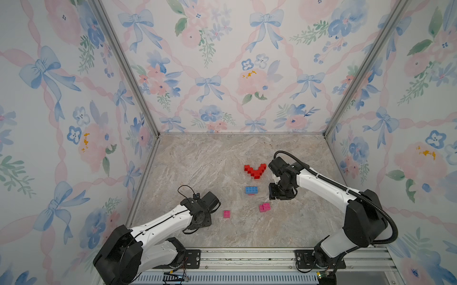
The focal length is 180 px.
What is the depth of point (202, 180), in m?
1.004
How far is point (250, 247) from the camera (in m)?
0.799
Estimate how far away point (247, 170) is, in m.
1.013
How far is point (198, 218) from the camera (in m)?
0.603
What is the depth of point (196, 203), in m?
0.633
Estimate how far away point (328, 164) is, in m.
1.077
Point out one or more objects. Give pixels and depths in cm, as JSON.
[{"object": "red 2x4 lego brick", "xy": [254, 172], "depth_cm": 100.9}]
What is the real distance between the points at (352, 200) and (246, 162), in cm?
65.9
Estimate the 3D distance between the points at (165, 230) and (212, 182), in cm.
50.6
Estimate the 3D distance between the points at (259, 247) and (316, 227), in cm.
29.1
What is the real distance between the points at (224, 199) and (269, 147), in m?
0.460
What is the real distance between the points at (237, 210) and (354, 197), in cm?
54.7
